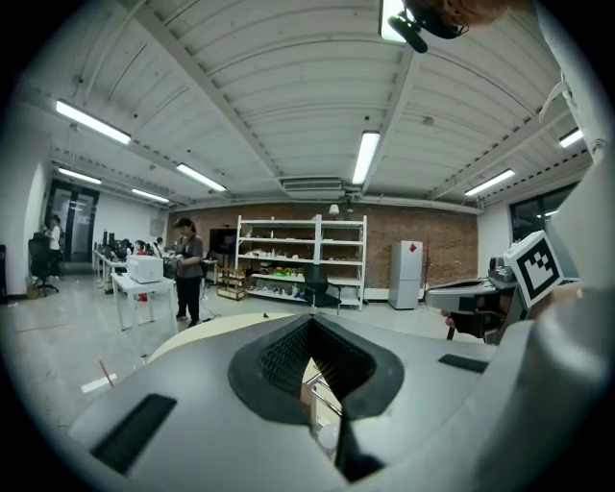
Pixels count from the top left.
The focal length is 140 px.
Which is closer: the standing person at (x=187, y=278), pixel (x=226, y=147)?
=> The standing person at (x=187, y=278) is the nearer one.
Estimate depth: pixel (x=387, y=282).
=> Estimated at 3.23m.
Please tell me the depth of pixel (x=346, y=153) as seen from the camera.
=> The depth is 2.15m.
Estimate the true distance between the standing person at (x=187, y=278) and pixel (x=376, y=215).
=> 3.93m
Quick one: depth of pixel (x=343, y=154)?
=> 2.19m, roughly.
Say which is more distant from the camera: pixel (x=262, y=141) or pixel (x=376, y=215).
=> Pixel (x=376, y=215) sits farther back.
